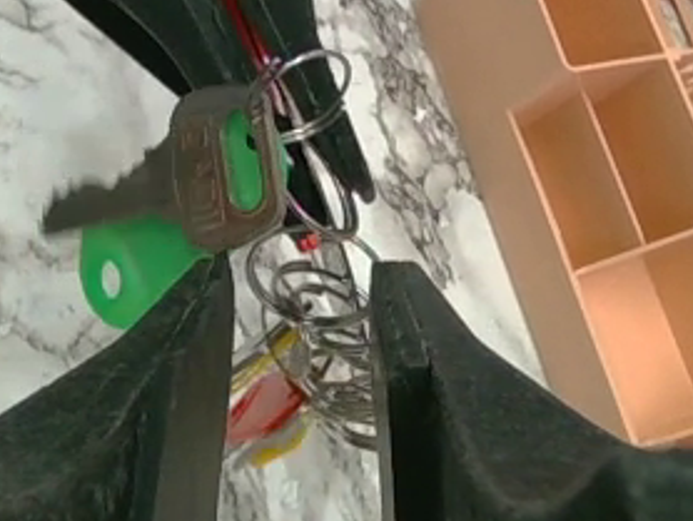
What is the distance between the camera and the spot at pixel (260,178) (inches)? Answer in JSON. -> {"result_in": 5.7}
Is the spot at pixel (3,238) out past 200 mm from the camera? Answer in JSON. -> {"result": true}
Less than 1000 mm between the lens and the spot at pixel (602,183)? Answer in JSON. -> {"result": true}
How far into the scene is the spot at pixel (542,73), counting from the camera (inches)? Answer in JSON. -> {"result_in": 16.9}
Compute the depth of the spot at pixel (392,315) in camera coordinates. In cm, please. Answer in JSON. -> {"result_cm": 11.8}
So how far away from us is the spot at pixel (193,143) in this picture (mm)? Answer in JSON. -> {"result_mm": 145}
